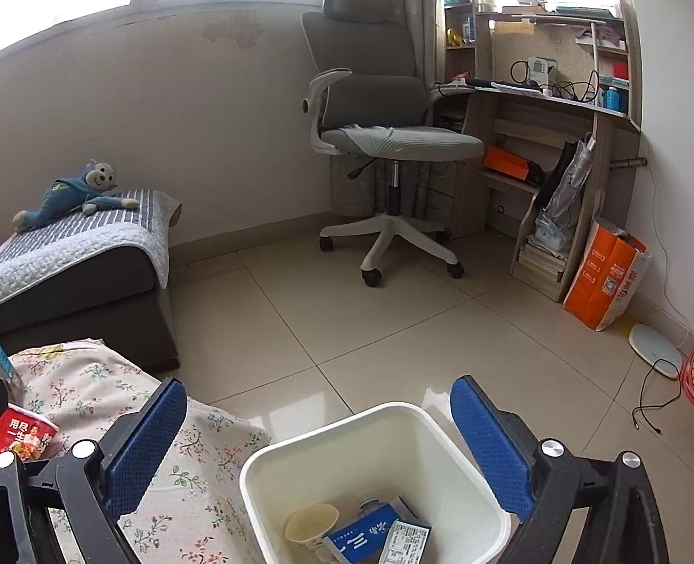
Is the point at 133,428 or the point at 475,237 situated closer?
the point at 133,428

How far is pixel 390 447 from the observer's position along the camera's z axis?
377 millimetres

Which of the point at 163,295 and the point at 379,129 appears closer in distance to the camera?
the point at 163,295

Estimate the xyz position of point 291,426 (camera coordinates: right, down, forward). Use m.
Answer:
(-0.111, 0.296, 0.619)

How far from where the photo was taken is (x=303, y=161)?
1.313 metres

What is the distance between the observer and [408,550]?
27.3 cm

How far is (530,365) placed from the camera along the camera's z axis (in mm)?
763

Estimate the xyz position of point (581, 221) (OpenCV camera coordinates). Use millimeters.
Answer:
(772, -201, 857)

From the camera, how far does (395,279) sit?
113.0 cm

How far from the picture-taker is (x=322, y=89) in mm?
956

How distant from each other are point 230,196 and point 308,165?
1.173 feet

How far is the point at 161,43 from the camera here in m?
0.786

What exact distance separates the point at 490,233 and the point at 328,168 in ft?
2.854

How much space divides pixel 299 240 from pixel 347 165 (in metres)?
0.385

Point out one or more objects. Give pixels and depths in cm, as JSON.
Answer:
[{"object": "bin", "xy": [428, 425], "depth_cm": 33.6}]

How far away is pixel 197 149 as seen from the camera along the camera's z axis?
1059mm

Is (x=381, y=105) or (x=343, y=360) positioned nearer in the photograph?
(x=343, y=360)

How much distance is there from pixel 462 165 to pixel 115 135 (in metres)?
1.377
